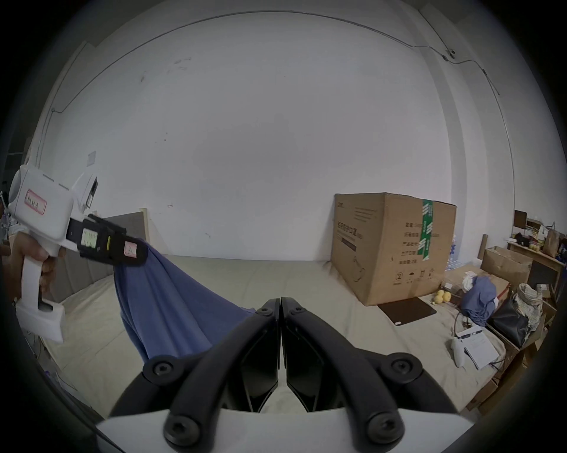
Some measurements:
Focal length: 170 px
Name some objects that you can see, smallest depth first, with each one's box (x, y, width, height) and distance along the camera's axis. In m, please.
- dark brown flat board: [378, 297, 58, 29]; 0.554 m
- large cardboard box: [331, 193, 125, 113]; 0.596 m

